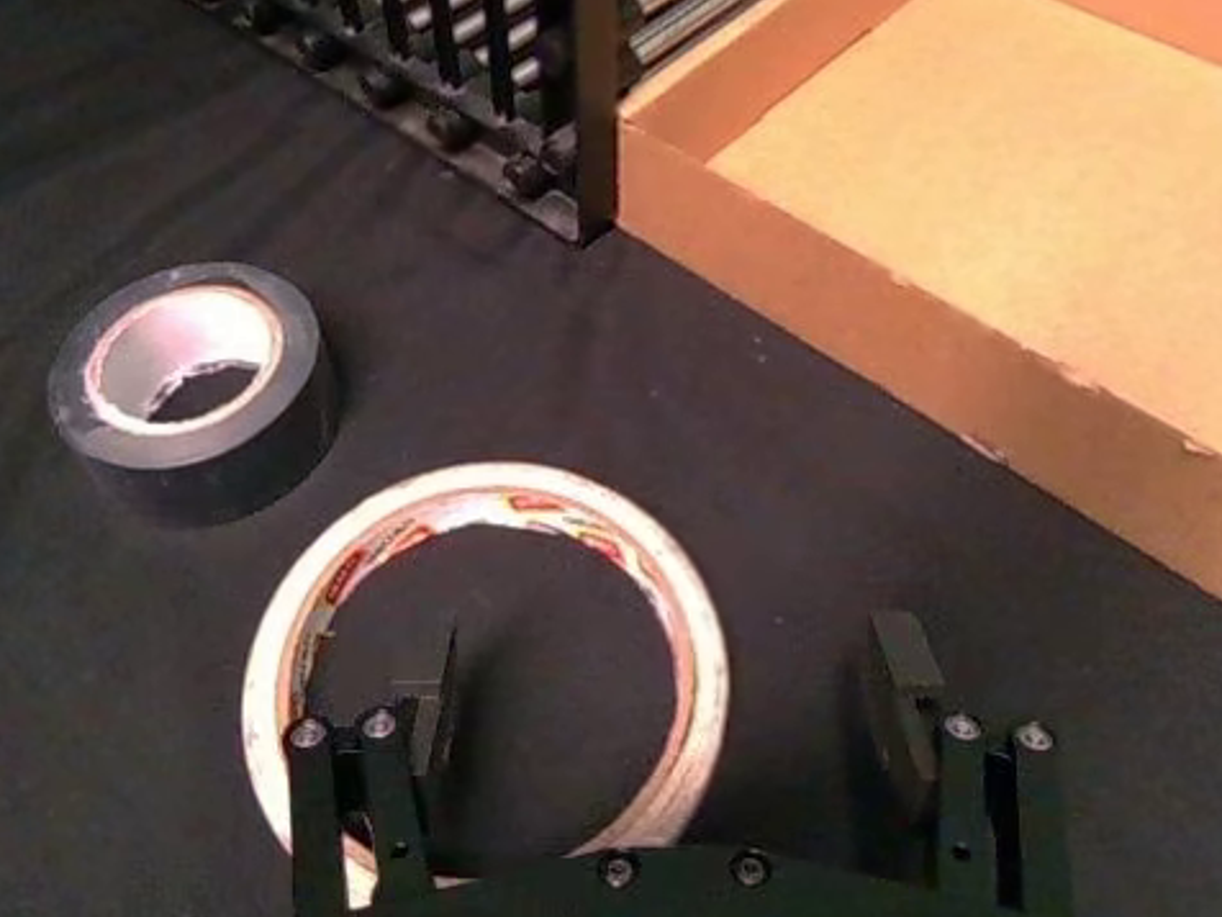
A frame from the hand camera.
How far apart, point to point, are the white tape at (514, 497) and the round grey-silver duct tape roll at (191, 389) (cm)? Round it. Reply in plain English.
Answer:
From the white tape at (514, 497) to the round grey-silver duct tape roll at (191, 389) it is 9 cm.
Tell me the width of the round grey-silver duct tape roll at (191, 389) in the real world. In cm, please. Round it. Reply in plain English.
Answer:
The round grey-silver duct tape roll at (191, 389) is roughly 6 cm across.
